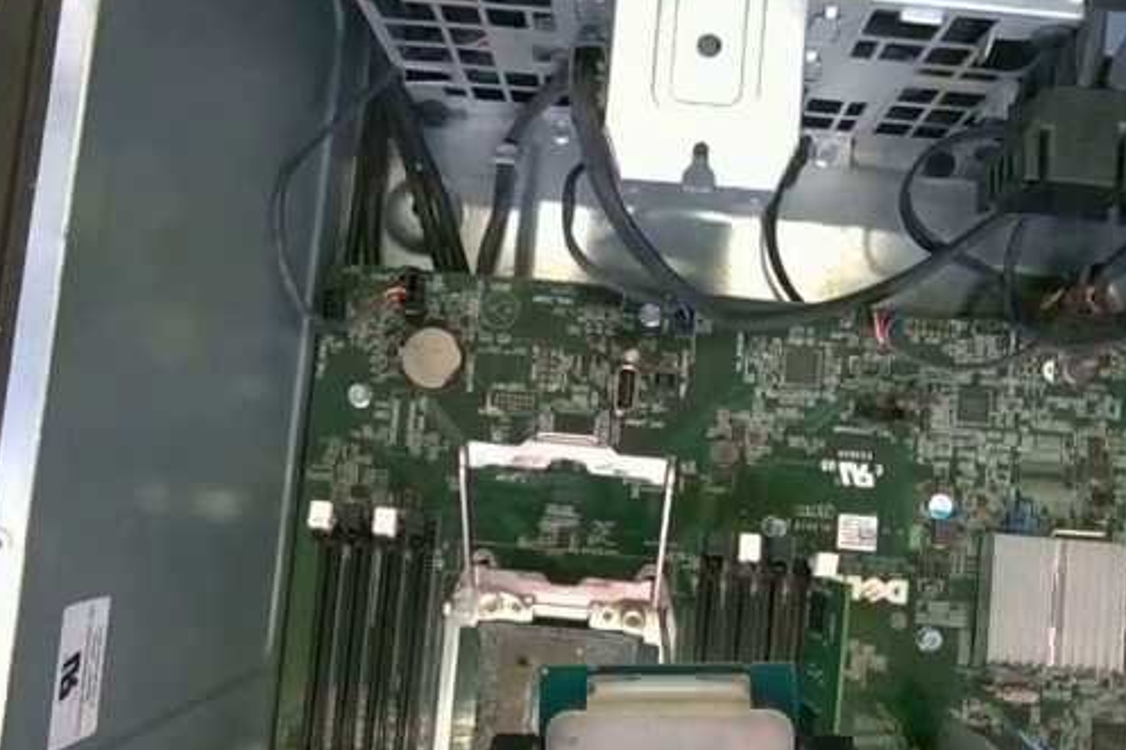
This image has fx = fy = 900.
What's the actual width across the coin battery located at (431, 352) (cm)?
2.3 centimetres
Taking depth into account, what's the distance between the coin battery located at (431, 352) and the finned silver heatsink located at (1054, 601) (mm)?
216 millimetres
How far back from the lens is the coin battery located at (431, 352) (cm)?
29.6 centimetres
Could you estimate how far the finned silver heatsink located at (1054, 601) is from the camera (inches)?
11.2 inches
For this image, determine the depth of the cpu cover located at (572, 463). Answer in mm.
297 millimetres
